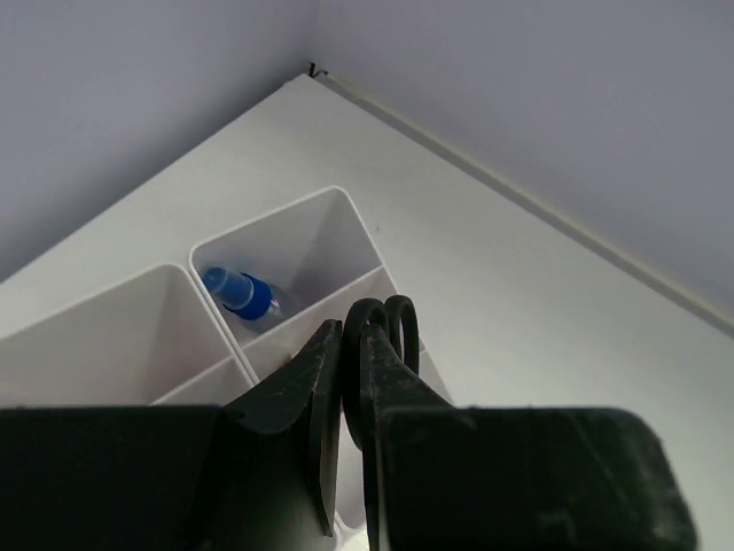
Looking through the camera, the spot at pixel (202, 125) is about 0.437 m away.
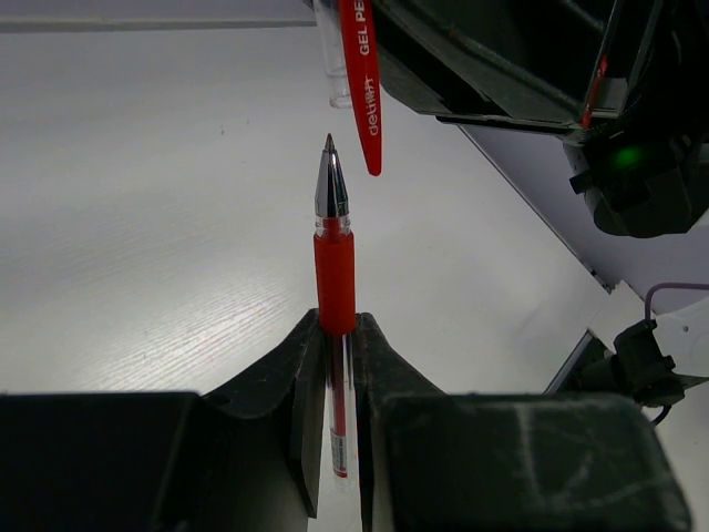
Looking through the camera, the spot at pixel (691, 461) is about 0.608 m away.
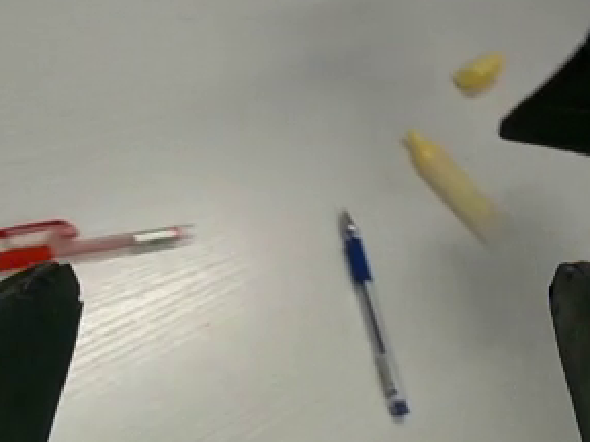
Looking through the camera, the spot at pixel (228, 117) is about 0.526 m away.
